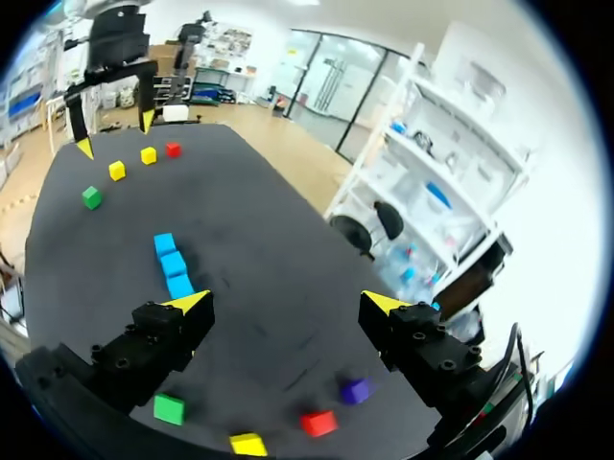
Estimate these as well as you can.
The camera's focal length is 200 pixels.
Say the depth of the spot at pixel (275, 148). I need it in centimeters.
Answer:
around 250.5 centimeters
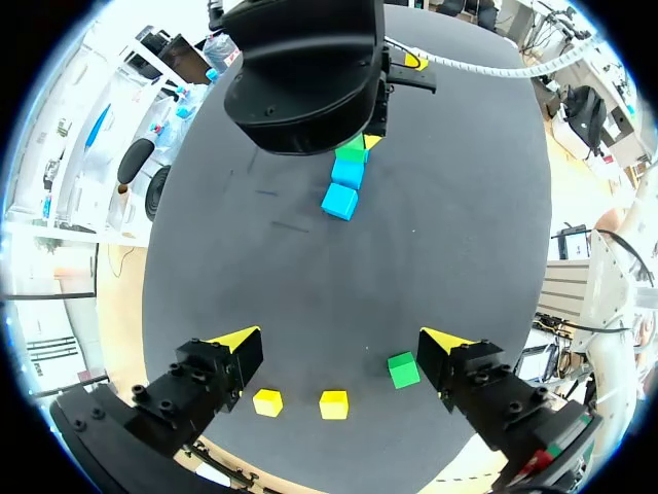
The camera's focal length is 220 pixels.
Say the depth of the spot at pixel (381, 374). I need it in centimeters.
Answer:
around 24.0 centimeters
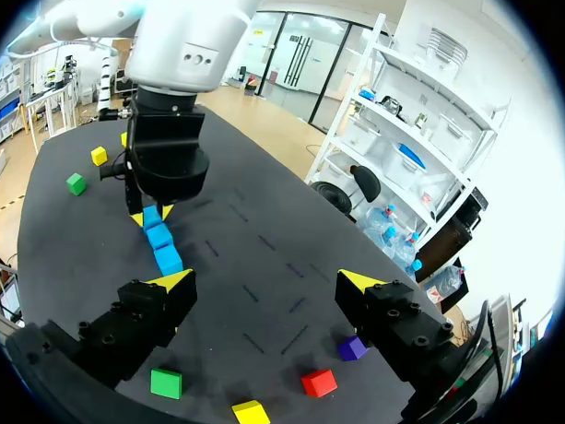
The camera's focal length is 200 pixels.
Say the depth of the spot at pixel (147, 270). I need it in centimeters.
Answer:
around 21.2 centimeters
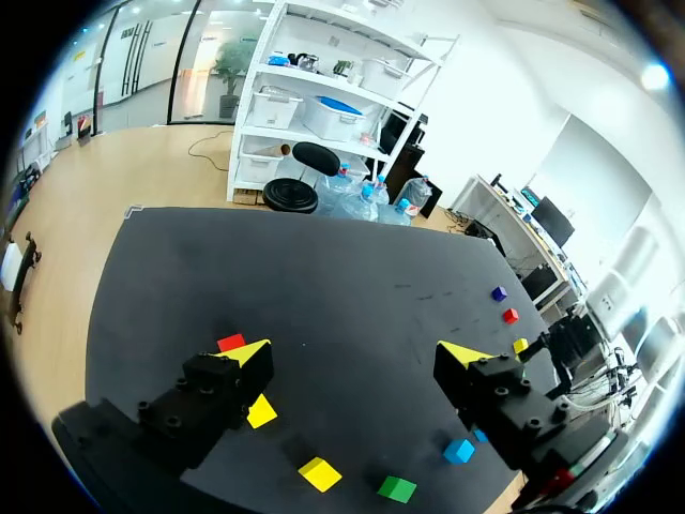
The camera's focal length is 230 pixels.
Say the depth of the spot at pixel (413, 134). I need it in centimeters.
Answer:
around 171.2 centimeters
